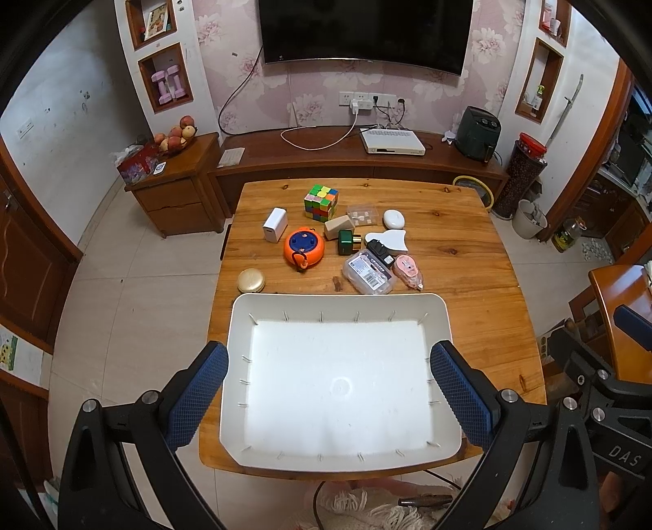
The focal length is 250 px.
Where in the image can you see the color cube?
[321, 202]

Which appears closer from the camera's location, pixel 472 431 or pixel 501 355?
pixel 472 431

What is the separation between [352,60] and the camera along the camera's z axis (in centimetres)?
98.1

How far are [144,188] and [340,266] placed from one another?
48.81 inches

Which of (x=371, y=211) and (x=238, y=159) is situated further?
(x=238, y=159)

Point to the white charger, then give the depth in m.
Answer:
(274, 226), 0.515 m

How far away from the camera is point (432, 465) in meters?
0.303

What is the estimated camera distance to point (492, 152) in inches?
44.41

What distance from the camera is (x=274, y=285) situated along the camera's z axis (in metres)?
0.495

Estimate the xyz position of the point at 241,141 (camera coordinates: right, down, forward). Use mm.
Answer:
(-524, -801, 1317)

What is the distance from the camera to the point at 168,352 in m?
1.044

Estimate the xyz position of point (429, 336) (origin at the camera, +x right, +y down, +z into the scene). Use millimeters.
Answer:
(183, 113, 411)

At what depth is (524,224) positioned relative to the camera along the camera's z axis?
1285mm

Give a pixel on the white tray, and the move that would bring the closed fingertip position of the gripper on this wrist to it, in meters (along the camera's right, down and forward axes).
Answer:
(442, 321), offset (0.186, 0.043, 0.239)

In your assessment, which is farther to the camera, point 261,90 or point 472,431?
point 261,90

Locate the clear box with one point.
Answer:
[368,272]

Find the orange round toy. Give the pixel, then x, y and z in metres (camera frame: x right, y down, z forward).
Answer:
(303, 244), at (-0.047, -0.057, 0.495)

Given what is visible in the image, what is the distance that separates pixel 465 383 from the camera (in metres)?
0.085

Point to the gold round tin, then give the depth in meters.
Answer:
(251, 281), 0.486 meters

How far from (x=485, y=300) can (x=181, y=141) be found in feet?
4.869

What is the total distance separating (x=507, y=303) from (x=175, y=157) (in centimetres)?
156.8

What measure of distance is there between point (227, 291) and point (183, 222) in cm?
113.5

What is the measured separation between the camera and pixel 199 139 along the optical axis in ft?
3.869
